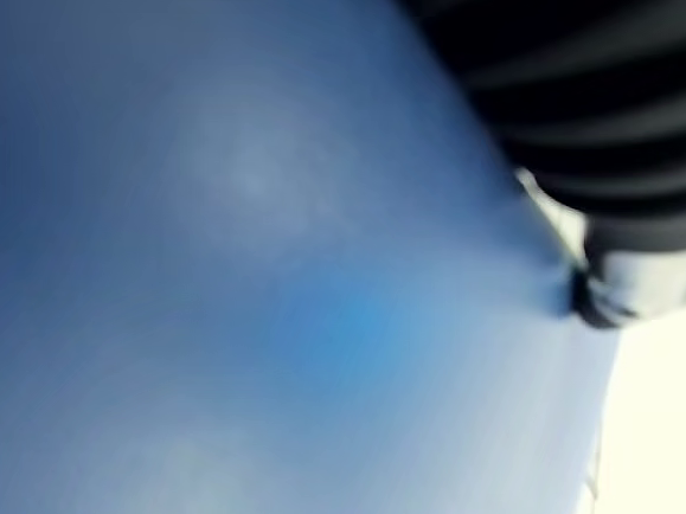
What distance separates point (314, 355) from point (122, 194)? Answer in centimetres. ~6.8 centimetres
Depth estimate for point (149, 20), please. Answer in centimetres. ~6.5 centimetres
Which of point (543, 66) or point (244, 42) is the shorter distance from the camera? Point (244, 42)
For my depth test, please say which of point (314, 355) and point (122, 194) is the farther object. Point (314, 355)
Depth to point (268, 475), please. Answer in centimetres. ~9.1 centimetres
